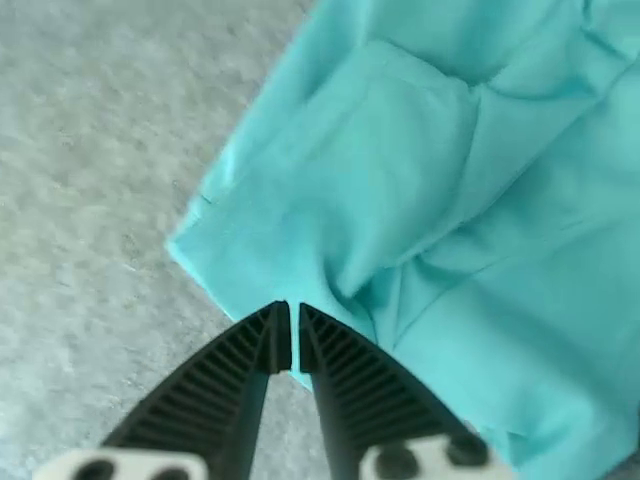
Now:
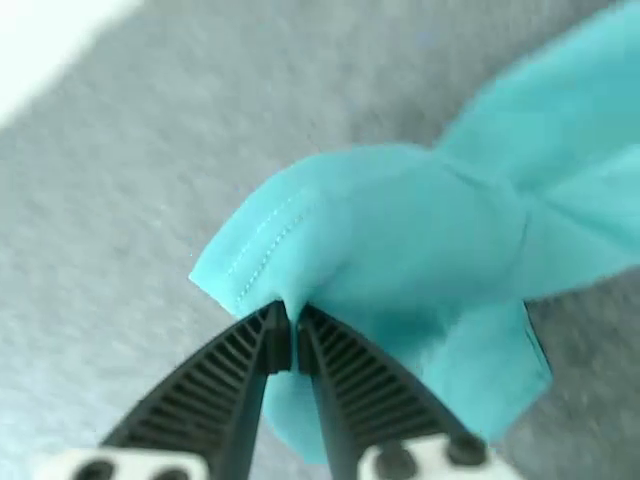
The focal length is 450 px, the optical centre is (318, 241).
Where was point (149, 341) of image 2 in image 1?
[42, 320]
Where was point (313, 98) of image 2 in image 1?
out of view
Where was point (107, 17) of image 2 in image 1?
out of view
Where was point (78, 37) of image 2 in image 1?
out of view
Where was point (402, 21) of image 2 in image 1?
out of view
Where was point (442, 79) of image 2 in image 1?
out of view
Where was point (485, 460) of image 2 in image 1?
on the gripper
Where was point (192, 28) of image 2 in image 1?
out of view
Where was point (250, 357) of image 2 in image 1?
on the gripper
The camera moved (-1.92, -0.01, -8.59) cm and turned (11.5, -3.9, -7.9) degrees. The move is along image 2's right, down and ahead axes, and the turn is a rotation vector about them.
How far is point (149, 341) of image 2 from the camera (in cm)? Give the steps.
Match in image 1: (42, 320)
Lens distortion: small
Without the rotation = (42, 320) rotated by (-11.5, 3.9, 7.9) degrees = (56, 374)
Disparity in x = 56 - 149 = -93 px
Pixels from centre = 56 - 318 = -262 px
Depth = (focal length * move right - pixels from centre * move ahead) / disparity = (450 * (-1.92) - (-262) * (-8.59)) / (-93) = (-864 - 2250.58) / (-93) = -3114.58 / (-93) = 33.5 cm
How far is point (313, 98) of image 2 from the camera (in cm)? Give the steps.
Match in image 1: out of view, so can't triangulate
Depth by eye: about 31.7 cm
